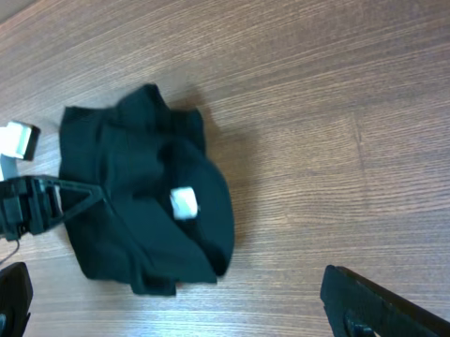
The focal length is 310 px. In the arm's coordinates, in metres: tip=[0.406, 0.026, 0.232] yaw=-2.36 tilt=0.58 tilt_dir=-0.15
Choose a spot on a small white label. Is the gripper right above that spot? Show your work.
Small white label: at (184, 204)
Where the gripper would land: (269, 207)
Offset right in the picture ≈ -0.070 m
Offset up in the picture ≈ 0.006 m
Picture right, in the arm's axes = (cos(yaw), sin(yaw)) = (cos(-2.36), sin(-2.36)) = (-0.710, -0.704)
Picture up, in the arm's axes = (-sin(yaw), cos(yaw)) = (0.704, -0.710)
Move = offset right × picture right + offset up × picture up = -0.070 × (-0.710, -0.704) + 0.006 × (0.704, -0.710) = (0.054, 0.045) m
New position = tip + move = (0.406, 0.026) + (0.054, 0.045) = (0.460, 0.071) m
Length of the move = √(0.054² + 0.045²) = 0.070 m
Lined up (within 0.02 m)? 0.070 ≥ 0.02, so no
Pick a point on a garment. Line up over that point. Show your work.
Garment: at (132, 144)
Where the gripper would land: (269, 207)
Offset right in the picture ≈ -0.103 m
Offset up in the picture ≈ 0.060 m
Picture right, in the arm's axes = (cos(yaw), sin(yaw)) = (cos(-2.36), sin(-2.36)) = (-0.710, -0.704)
Picture up, in the arm's axes = (-sin(yaw), cos(yaw)) = (0.704, -0.710)
Move = offset right × picture right + offset up × picture up = -0.103 × (-0.710, -0.704) + 0.060 × (0.704, -0.710) = (0.115, 0.030) m
New position = tip + move = (0.406, 0.026) + (0.115, 0.030) = (0.521, 0.056) m
Length of the move = √(0.115² + 0.030²) = 0.119 m
Lined up before moving (within 0.02 m)? 0.119 ≥ 0.02, so no
